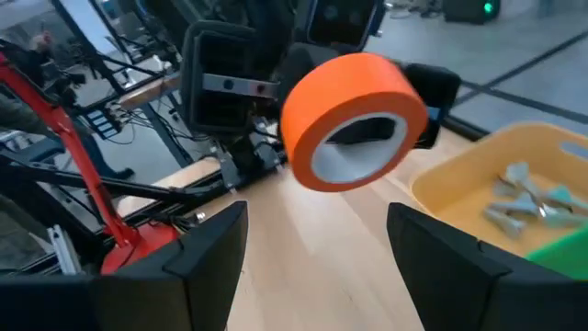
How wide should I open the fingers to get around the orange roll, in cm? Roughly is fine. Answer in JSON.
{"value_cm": 6}
